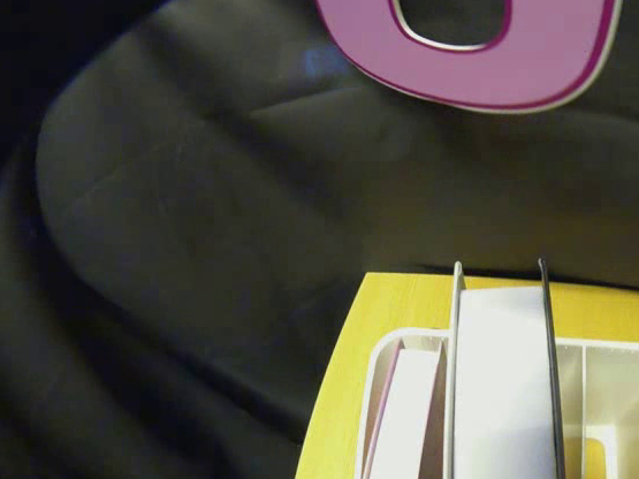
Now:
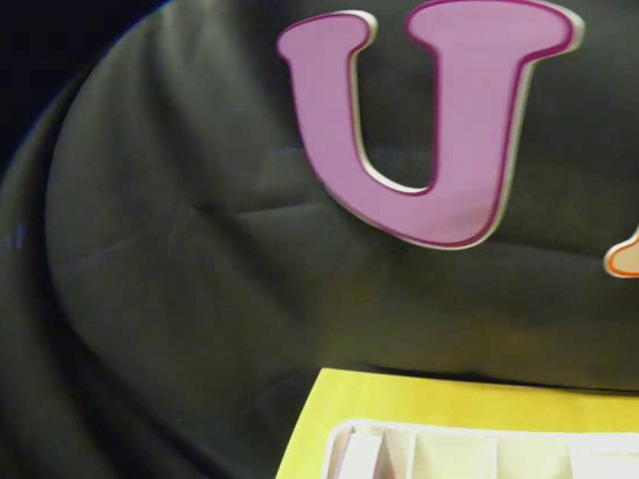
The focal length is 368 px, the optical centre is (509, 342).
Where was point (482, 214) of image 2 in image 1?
[575, 63]
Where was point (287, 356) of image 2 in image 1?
[324, 265]
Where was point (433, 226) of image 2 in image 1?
[501, 85]
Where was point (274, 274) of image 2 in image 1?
[302, 170]
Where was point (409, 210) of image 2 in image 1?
[468, 71]
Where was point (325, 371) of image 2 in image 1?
[369, 276]
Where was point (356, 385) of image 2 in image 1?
[405, 289]
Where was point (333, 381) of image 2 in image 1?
[378, 286]
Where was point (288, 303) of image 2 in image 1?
[322, 202]
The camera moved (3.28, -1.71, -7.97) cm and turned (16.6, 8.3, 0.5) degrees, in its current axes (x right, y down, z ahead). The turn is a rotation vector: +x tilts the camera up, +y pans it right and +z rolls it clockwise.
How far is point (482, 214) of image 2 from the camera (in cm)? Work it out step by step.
Same point in image 1: (575, 63)
Lens distortion: too large to triangulate
Depth: about 29.6 cm
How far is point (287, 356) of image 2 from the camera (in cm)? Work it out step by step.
Same point in image 1: (324, 265)
Lens distortion: too large to triangulate
Depth: about 53.6 cm
